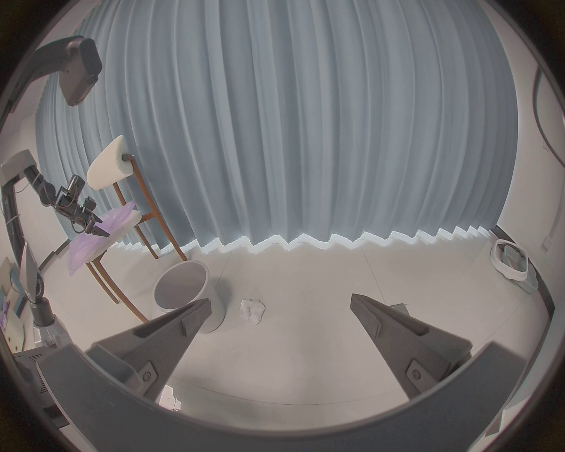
[INFO] point (184,160) or point (257,116) in front: point (257,116)
[INFO] point (237,355) vs point (280,253) closest: point (237,355)
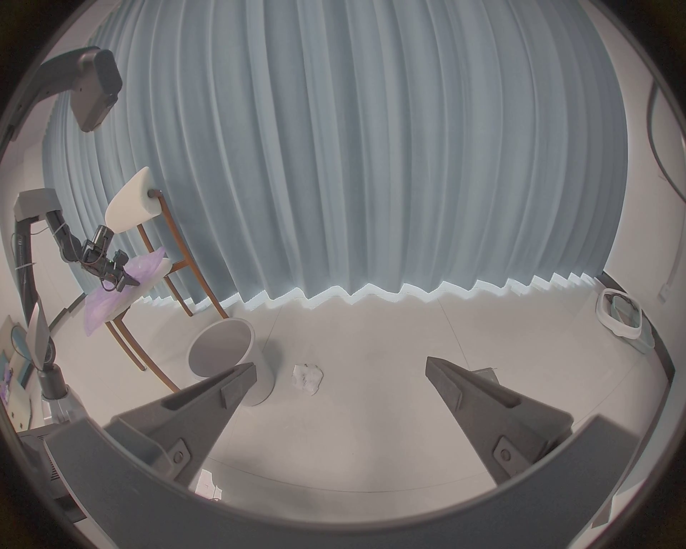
[INFO] point (416,143) or point (257,188) in front: point (416,143)
[INFO] point (387,261) vs point (445,202) closest: point (445,202)
